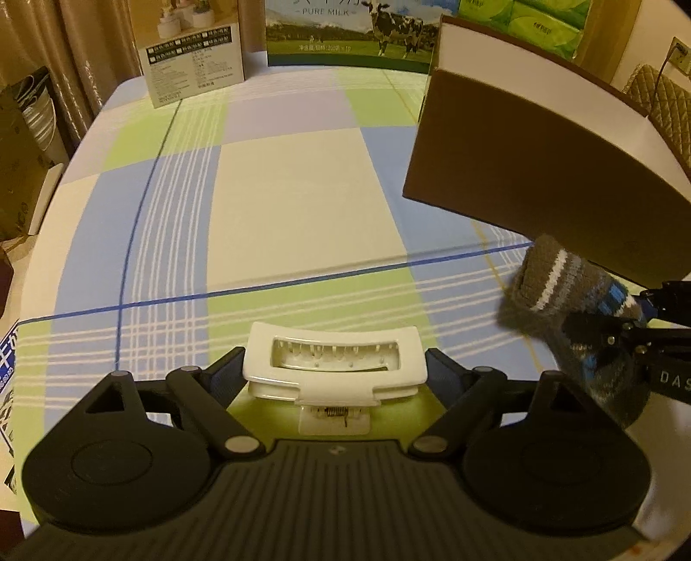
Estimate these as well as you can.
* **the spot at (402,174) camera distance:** 11.1 in
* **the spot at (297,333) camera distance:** 5.7 in
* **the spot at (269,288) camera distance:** 8.5 in
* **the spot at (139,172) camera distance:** 10.7 in
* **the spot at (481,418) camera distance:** 2.7 in
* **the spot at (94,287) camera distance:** 8.1 in
